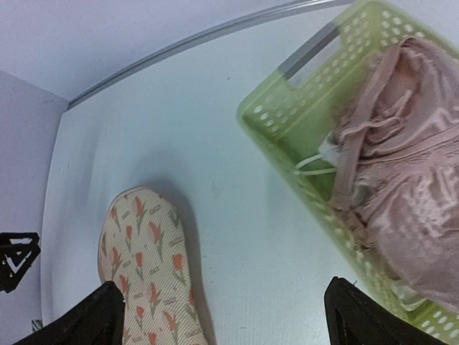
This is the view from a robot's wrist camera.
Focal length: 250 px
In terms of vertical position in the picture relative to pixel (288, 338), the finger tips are further up.
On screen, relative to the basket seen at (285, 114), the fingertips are lower.
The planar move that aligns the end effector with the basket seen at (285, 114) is 2.7 inches right and 1.2 inches up.
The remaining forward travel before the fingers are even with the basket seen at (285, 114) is 8.1 inches.
